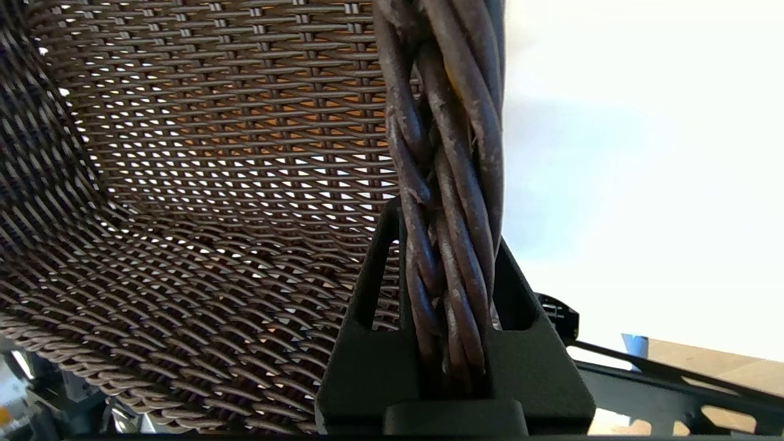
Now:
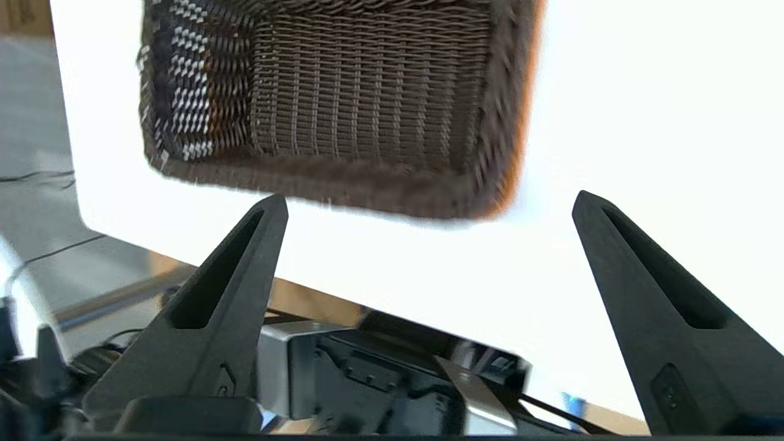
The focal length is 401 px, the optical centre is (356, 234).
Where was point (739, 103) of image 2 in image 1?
out of view
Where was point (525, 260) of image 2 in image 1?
[540, 164]
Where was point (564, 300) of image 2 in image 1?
[592, 202]
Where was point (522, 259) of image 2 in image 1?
[537, 164]
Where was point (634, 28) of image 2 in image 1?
out of view
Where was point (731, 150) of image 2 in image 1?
out of view
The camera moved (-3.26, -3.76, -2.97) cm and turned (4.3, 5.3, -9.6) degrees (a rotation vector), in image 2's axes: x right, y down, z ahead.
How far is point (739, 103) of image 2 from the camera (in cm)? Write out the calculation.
In image 1: out of view, so can't triangulate
Depth ≈ 31.6 cm
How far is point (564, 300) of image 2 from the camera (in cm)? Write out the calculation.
In image 1: (592, 202)
Lens distortion: too large to triangulate
Depth ≈ 40.1 cm
